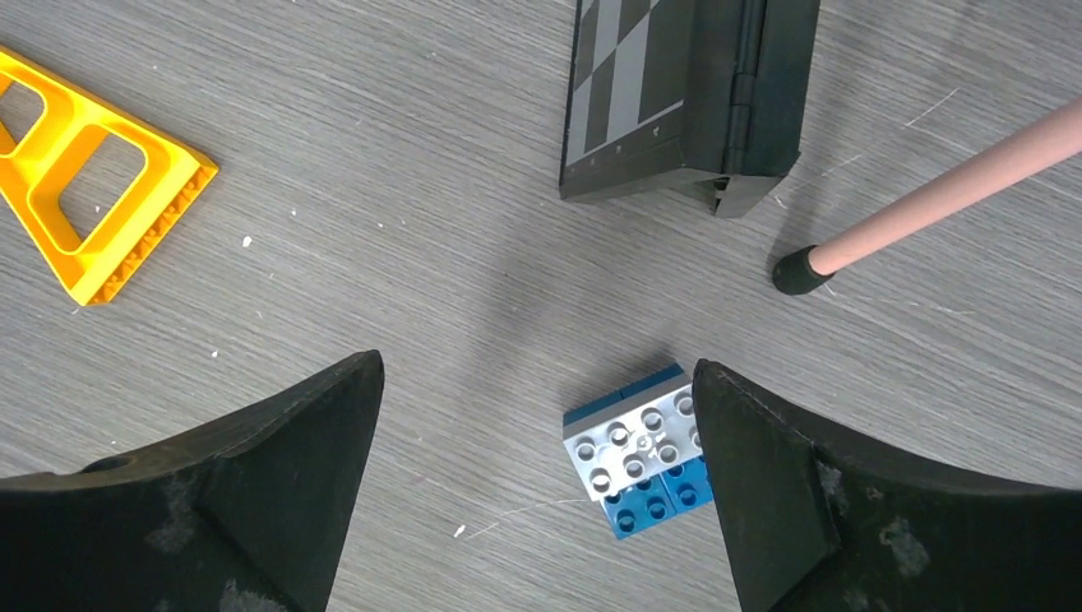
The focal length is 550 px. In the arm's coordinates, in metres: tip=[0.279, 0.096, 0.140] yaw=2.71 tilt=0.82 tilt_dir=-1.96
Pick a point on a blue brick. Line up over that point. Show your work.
Blue brick: pixel (637, 509)
Spot straight below the gripper: (551, 324)
Offset right in the picture ≈ 0.041 m
Offset up in the picture ≈ -0.088 m
Picture right, in the arm's axes = (cos(yaw), sin(yaw)) = (cos(2.71), sin(2.71)) = (-0.908, 0.418)
Picture up, in the arm's axes = (-sin(yaw), cos(yaw)) = (-0.418, -0.908)
Move = offset right × picture right + offset up × picture up = 0.041 × (-0.908, 0.418) + (-0.088) × (-0.418, -0.908) = (0.000, 0.097) m
Target = tip + move = (0.279, 0.096) + (0.000, 0.097) = (0.279, 0.193) m
Distance to move = √(0.000² + 0.097²) = 0.097 m
Lined up before moving (within 0.02 m)? 0.097 ≥ 0.02, so no
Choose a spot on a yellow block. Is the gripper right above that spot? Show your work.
Yellow block: pixel (96, 262)
Spot straight below the gripper: (551, 324)
Offset right in the picture ≈ -0.225 m
Offset up in the picture ≈ 0.032 m
Picture right, in the arm's axes = (cos(yaw), sin(yaw)) = (cos(2.71), sin(2.71)) = (-0.908, 0.418)
Picture up, in the arm's axes = (-sin(yaw), cos(yaw)) = (-0.418, -0.908)
Move = offset right × picture right + offset up × picture up = -0.225 × (-0.908, 0.418) + 0.032 × (-0.418, -0.908) = (0.191, -0.123) m
Target = tip + move = (0.279, 0.096) + (0.191, -0.123) = (0.470, -0.027) m
Distance to move = √(0.191² + (-0.123)²) = 0.227 m
Lined up (within 0.02 m)? 0.227 ≥ 0.02, so no
